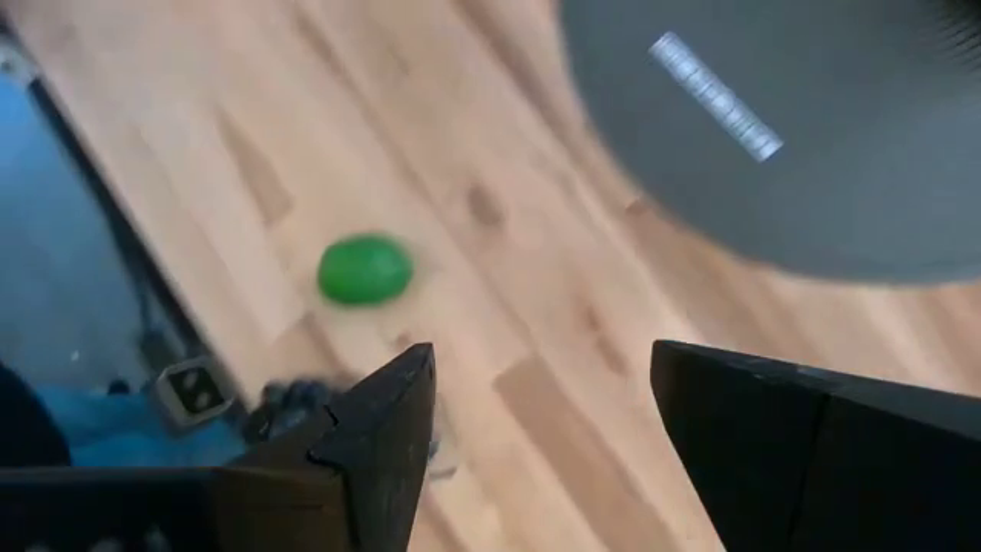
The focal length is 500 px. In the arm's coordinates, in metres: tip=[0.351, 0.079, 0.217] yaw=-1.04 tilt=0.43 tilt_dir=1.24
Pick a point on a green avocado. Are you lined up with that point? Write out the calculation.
Green avocado: pixel (365, 262)
Where the gripper would land: (614, 293)
Gap right in the picture ~ -0.152 m
Gap up in the picture ~ 0.019 m
Picture right, in the arm's axes = (cos(yaw), sin(yaw)) = (cos(-1.04), sin(-1.04)) = (0.506, -0.862)
Picture up, in the arm's axes = (-sin(yaw), cos(yaw)) = (0.862, 0.506)
Move = gap right * picture right + gap up * picture up = -0.152 * (0.506, -0.862) + 0.019 * (0.862, 0.506) = (-0.061, 0.141) m
New position = tip + move = (0.351, 0.079) + (-0.061, 0.141) = (0.290, 0.220) m
Length of the move = sqrt((-0.061)**2 + 0.141**2) = 0.154 m
Lined up (within 0.02 m)? 0.154 >= 0.02, so no
